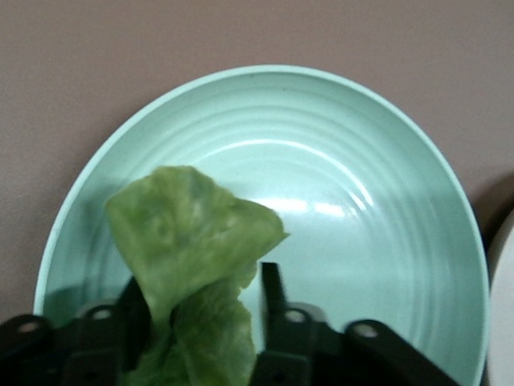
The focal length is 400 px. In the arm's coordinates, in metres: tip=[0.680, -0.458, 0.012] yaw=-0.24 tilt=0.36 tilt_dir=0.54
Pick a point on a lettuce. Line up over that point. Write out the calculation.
Lettuce: pixel (190, 240)
Where the gripper would land: (208, 295)
Gap right in the picture ≈ -0.012 m
Gap up in the picture ≈ 0.026 m
Picture right, in the arm's axes = (cos(yaw), sin(yaw)) = (cos(-0.24), sin(-0.24)) = (0.971, -0.238)
Picture up, in the arm's axes = (-sin(yaw), cos(yaw)) = (0.238, 0.971)
Move = gap right · picture right + gap up · picture up = -0.012 · (0.971, -0.238) + 0.026 · (0.238, 0.971) = (-0.005, 0.028) m
Target = tip + move = (0.680, -0.458) + (-0.005, 0.028) = (0.675, -0.430) m
Length of the move = √((-0.005)² + 0.028²) = 0.028 m
Lined up before moving (within 0.02 m)? 0.028 ≥ 0.02, so no
